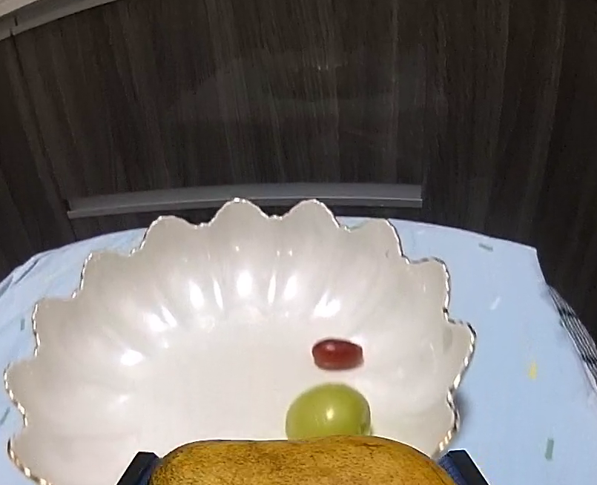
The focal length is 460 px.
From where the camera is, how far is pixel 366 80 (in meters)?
0.57

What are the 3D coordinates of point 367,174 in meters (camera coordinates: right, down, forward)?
(0.097, -0.098, 0.643)

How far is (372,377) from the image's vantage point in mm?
286

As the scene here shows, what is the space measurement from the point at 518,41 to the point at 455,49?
0.276 feet

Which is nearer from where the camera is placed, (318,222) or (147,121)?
(318,222)

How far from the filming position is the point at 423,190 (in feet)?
2.10

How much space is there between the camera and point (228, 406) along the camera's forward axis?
282mm

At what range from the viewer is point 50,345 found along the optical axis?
27.7cm

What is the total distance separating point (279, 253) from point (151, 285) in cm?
10.5

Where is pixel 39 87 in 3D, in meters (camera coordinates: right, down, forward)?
(-0.395, -0.262, 0.605)

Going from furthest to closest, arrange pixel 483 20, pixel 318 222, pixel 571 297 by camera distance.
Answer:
pixel 571 297
pixel 483 20
pixel 318 222

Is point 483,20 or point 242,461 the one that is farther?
point 483,20

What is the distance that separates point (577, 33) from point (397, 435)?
55.3 centimetres

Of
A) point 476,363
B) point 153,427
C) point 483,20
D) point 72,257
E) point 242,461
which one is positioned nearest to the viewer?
point 242,461

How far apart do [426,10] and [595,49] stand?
233mm

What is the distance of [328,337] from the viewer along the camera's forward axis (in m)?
0.33

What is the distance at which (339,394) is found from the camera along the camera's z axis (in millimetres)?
227

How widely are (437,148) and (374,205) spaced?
0.12 m

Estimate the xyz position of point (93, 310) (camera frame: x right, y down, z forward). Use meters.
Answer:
(-0.155, 0.046, 0.317)

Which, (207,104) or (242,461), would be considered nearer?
(242,461)

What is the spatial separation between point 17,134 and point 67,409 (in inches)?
23.32

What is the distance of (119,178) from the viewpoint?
2.258ft

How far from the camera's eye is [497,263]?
14.86 inches
